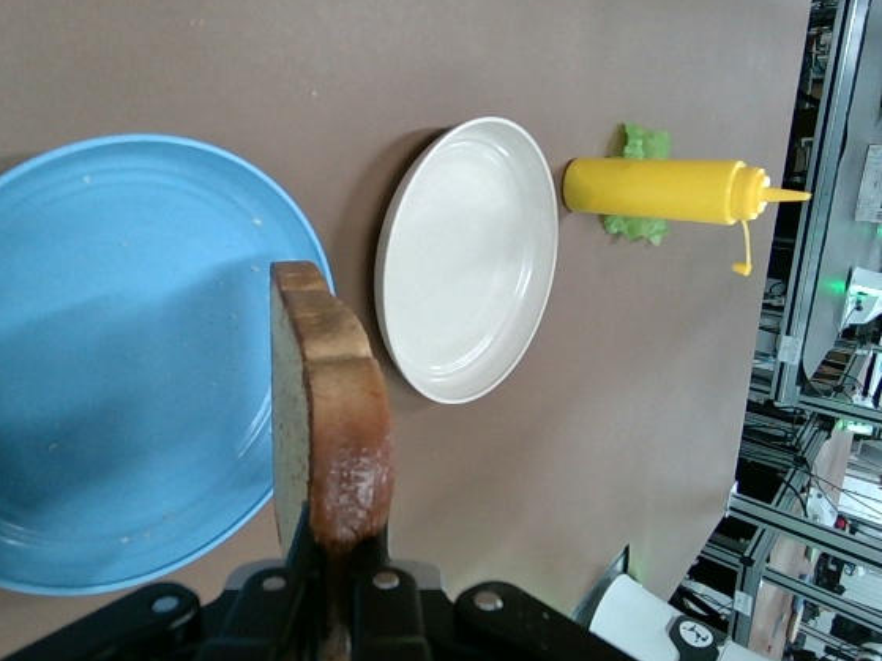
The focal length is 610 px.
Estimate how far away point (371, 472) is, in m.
0.129
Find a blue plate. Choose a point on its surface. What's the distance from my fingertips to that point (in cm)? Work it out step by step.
Where the fingertips would meet: pixel (343, 534), depth ≈ 16.4 cm
Blue plate: pixel (73, 406), depth ≈ 25.7 cm
Ahead = object depth − fingertip depth = 25.7 − 16.4 = 9.3 cm
Right of the fingertips ≈ -12.0 cm
Down from the fingertips ≈ -1.9 cm
Straight-line distance = √(ahead² + right² + down²) = √(9.3² + (-12.0)² + (-1.9)²) = 15.3 cm
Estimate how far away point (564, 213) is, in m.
0.554
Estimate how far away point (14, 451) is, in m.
0.243
